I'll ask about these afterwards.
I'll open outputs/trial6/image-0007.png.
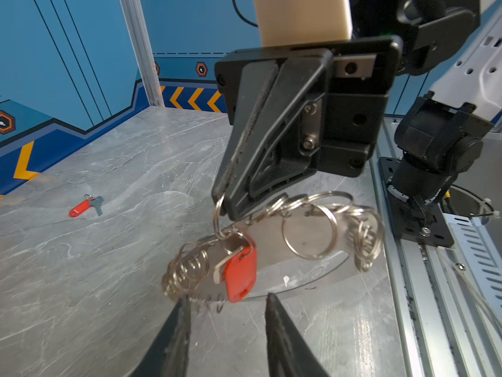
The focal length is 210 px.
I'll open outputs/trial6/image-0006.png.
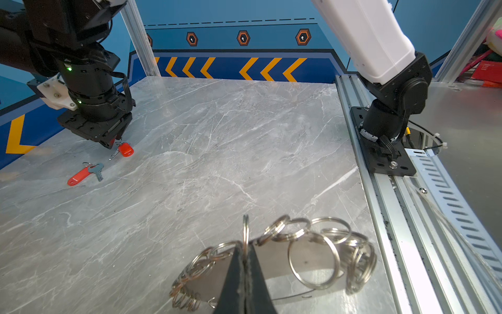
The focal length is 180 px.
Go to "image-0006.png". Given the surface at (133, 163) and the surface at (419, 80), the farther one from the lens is the surface at (133, 163).
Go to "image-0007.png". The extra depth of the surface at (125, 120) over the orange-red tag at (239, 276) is 0.539 meters.
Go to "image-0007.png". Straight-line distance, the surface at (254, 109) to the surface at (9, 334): 0.365 meters.
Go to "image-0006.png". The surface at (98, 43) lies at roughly 0.243 meters from the camera.
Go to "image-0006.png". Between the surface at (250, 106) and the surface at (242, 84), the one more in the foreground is the surface at (250, 106).
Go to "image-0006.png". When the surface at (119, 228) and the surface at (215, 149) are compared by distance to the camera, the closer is the surface at (119, 228).
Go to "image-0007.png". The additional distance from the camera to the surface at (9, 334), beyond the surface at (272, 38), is 0.088 meters.
